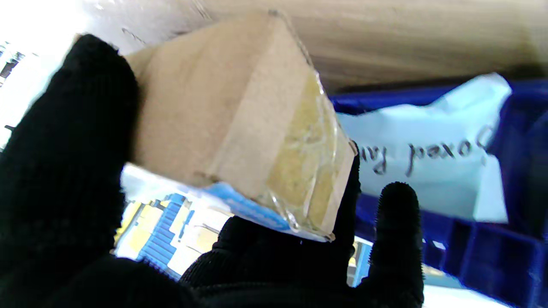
Depth reading at point 521,220?

About 13.3 centimeters from the camera.

Between the handwritten paper label located at 424,150 and point 444,187, how far is it?

I get 3.3 centimeters.

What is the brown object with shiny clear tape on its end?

A cardboard box

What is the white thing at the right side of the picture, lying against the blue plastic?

It is a piece of paper with handwriting on it.

whats closer to the camera point 472,214 or the handwritten paper label located at 424,150

Point 472,214 is in front.

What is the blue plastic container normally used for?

Holding or storing items

please estimate depth for point 421,99

Around 19.0 centimeters.

